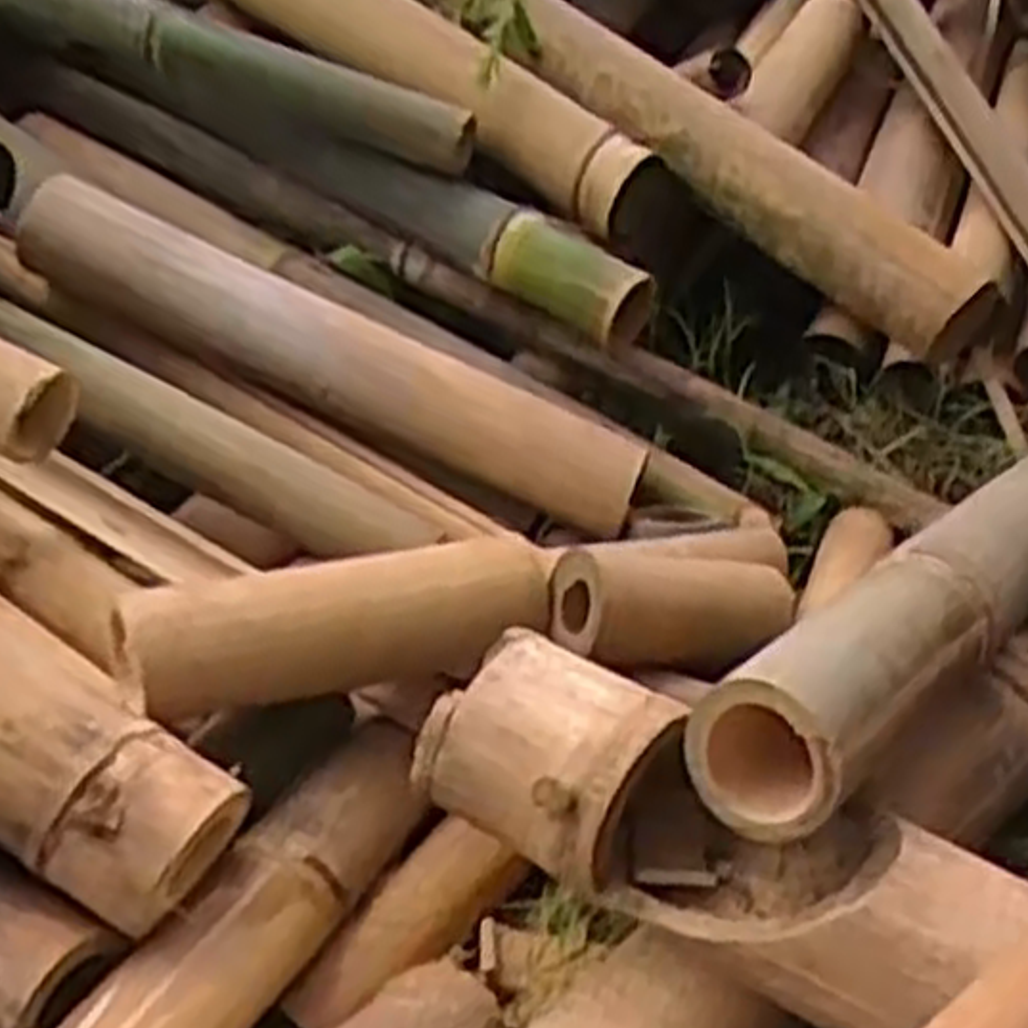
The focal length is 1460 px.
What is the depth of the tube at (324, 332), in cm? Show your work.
Endpoints: (14, 209), (629, 499)
Actual size ≈ 41.3 cm
Apparent size = √((629 - 14)² + (499 - 209)²) = 680 px
Depth = focal length × actual size / apparent size = 1460 × 41.3 / 680 = 88.7 cm
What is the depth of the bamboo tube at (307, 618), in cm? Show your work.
Endpoints: (114, 662), (549, 596)
Actual size ≈ 21.7 cm
Apparent size = √((549 - 114)² + (662 - 596)²) = 440 px
Depth = focal length × actual size / apparent size = 1460 × 21.7 / 440 = 72.0 cm
